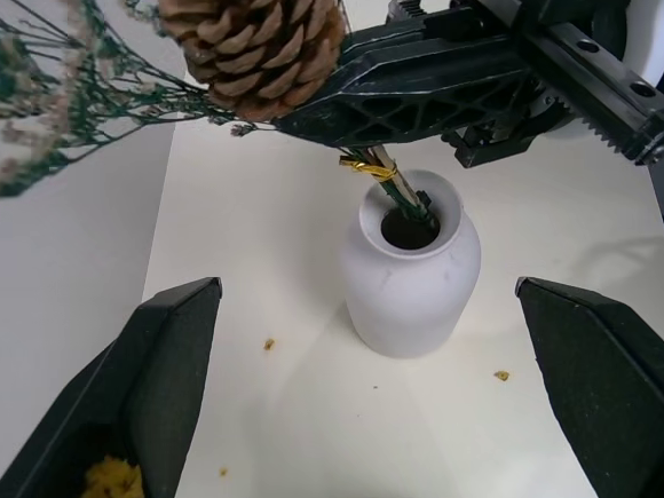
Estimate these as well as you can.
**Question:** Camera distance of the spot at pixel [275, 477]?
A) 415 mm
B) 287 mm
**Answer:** B) 287 mm

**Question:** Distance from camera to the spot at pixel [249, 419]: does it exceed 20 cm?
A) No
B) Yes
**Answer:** B) Yes

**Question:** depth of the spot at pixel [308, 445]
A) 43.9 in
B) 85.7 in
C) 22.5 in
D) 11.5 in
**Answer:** D) 11.5 in

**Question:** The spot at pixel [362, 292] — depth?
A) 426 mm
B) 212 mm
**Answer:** B) 212 mm

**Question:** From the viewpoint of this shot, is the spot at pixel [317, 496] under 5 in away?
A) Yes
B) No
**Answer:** B) No

